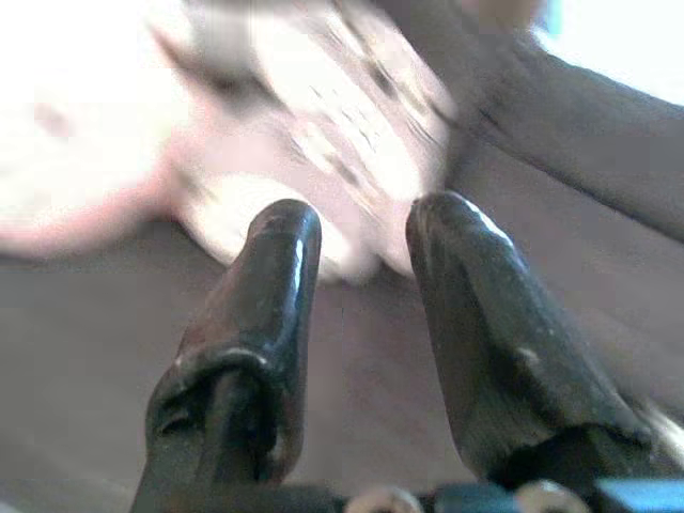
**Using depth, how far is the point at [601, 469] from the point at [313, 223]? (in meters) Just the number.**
0.063

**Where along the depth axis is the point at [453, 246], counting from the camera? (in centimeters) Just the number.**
7.3

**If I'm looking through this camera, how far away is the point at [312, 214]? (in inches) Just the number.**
3.6

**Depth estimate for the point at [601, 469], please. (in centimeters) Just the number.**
5.9

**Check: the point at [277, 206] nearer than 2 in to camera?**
no

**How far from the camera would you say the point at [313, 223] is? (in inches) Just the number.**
3.5

